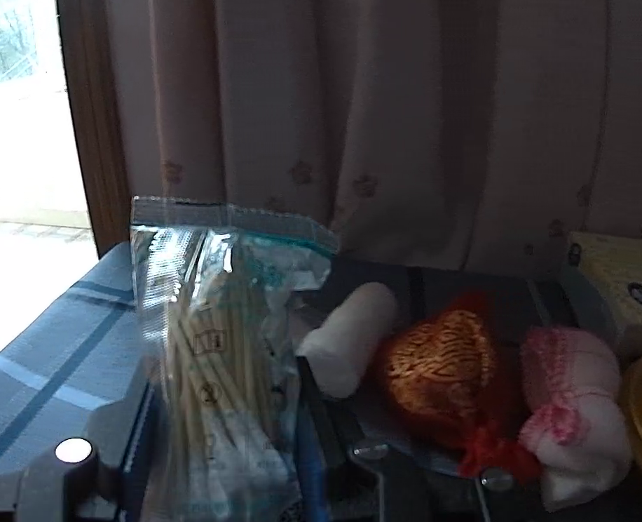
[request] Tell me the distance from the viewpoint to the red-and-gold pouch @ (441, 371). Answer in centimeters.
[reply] 19.8 cm
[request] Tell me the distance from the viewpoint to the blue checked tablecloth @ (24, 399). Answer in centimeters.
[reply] 19.4 cm
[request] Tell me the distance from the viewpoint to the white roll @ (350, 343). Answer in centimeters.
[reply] 22.6 cm
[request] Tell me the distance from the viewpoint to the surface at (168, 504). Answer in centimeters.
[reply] 7.6 cm
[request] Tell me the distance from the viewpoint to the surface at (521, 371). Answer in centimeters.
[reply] 21.5 cm
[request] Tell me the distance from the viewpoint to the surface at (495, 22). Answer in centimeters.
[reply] 25.3 cm
